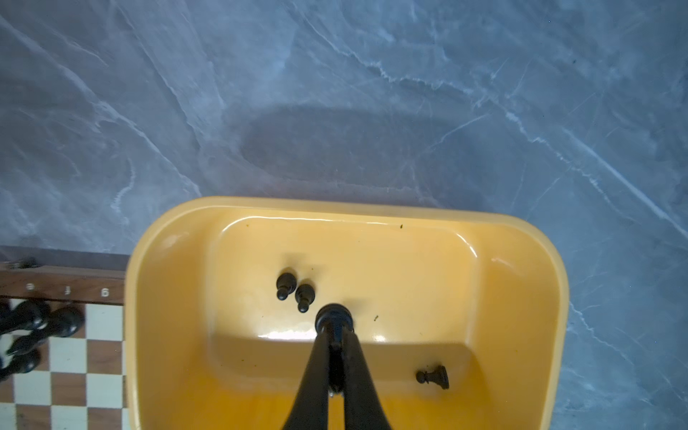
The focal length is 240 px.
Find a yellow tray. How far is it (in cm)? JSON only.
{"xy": [450, 284], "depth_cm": 20.0}
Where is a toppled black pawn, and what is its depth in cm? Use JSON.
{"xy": [435, 377], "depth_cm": 19.8}
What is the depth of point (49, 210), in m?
0.18
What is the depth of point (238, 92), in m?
0.18
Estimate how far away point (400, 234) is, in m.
0.19
